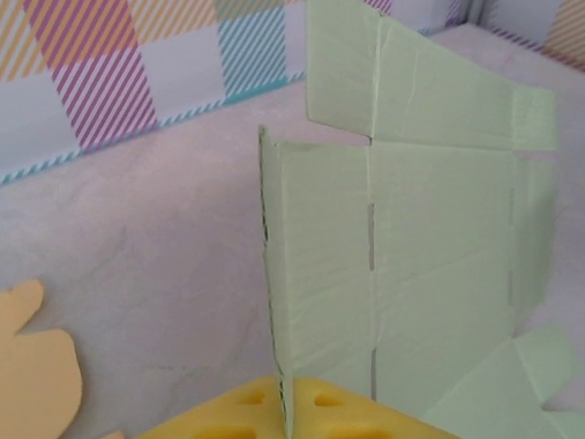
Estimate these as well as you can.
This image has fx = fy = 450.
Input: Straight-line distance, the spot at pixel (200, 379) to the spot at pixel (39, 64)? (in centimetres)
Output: My estimate is 31.9 cm.
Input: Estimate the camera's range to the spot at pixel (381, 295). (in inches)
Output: It's 5.5 in away.
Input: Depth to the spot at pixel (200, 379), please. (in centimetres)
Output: Around 28.6 cm.
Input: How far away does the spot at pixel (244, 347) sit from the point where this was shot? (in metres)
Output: I'd estimate 0.302 m.
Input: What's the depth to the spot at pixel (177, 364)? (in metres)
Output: 0.293 m.
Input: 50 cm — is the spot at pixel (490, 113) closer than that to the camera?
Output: yes
